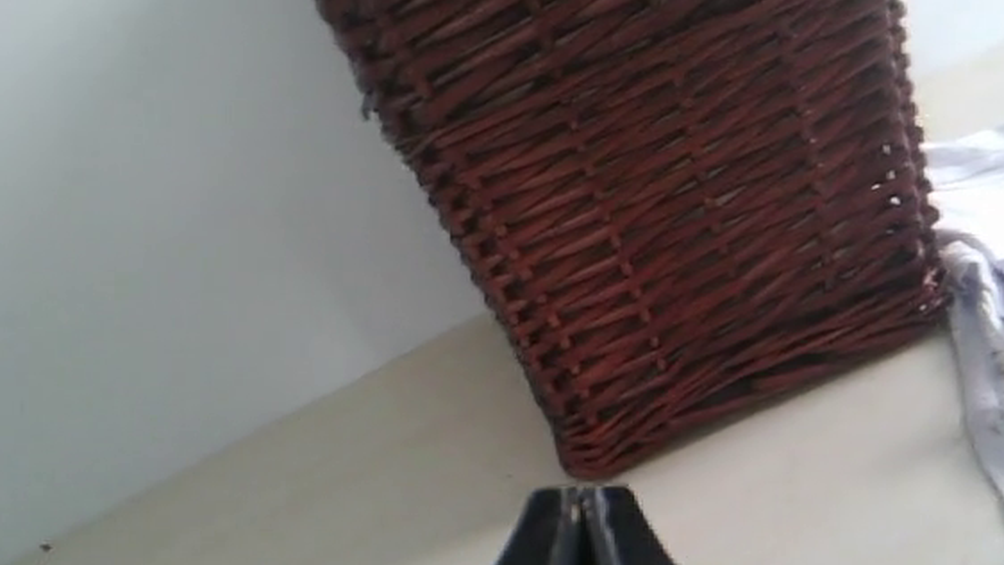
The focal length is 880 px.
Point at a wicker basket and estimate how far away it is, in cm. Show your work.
Location: (656, 133)
Endpoints: (436, 206), (899, 0)
Size in the image = sqrt((899 - 436)^2 + (206 - 0)^2) = 507 px
True size ≈ 22.1 cm
Distance from the camera = focal length * true size / size in the image = 880 * 22.1 / 507 = 38.4 cm
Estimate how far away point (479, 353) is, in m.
0.658
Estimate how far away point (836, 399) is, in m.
0.452
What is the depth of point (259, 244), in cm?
63.3
